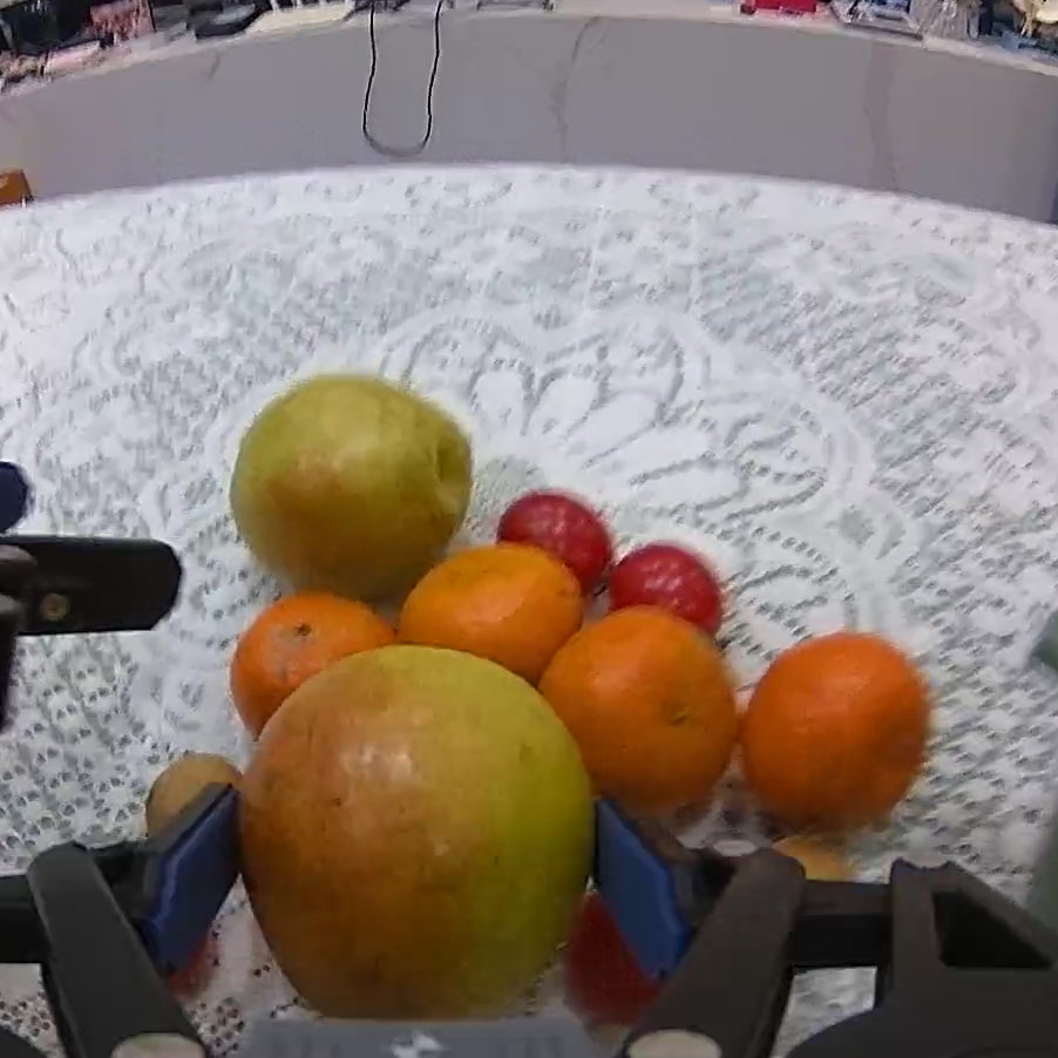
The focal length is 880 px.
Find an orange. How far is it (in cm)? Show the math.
Location: (638, 710)
Edges: (599, 617), (702, 802)
Span in pixels = √((702 - 599)² + (802 - 617)²) = 212 px
Physical span ≈ 4.8 cm
Distance from the camera = focal length · physical span / span in pixels = 880 · 4.8 / 212 = 19.9 cm
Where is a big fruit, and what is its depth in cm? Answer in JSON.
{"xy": [415, 833], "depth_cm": 10.9}
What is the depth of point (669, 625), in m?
0.191
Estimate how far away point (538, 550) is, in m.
0.240
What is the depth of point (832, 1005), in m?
0.161
